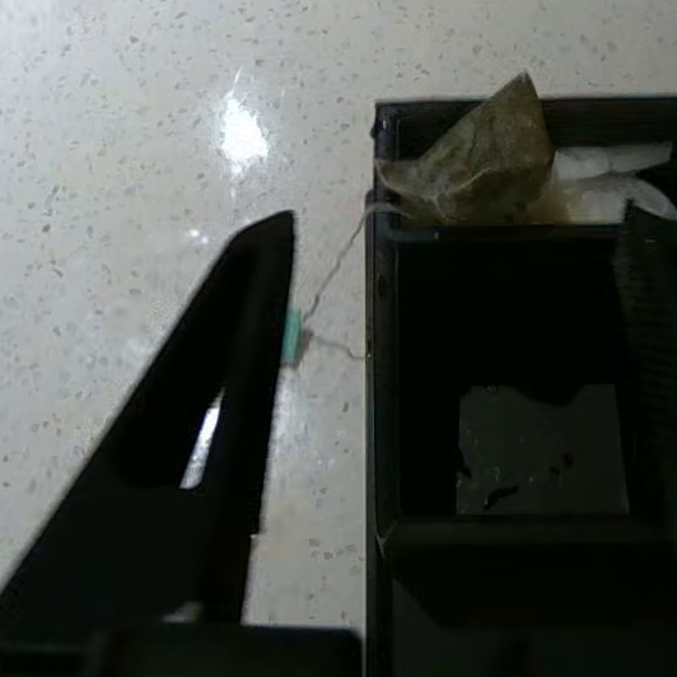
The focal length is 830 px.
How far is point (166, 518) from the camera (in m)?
0.074
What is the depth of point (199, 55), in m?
0.359
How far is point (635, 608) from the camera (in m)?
0.248
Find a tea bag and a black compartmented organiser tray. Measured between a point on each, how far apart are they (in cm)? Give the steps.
Tea bag: pixel (477, 177), depth ≈ 21.0 cm
Black compartmented organiser tray: pixel (523, 578), depth ≈ 22.9 cm
Offset across the image ≈ 11.0 cm
Depth offset = 22.9 - 21.0 = 1.9 cm
Straight-line distance = √(offset across the image² + depth offset²) = √(11.0² + 1.9²) = 11.2 cm
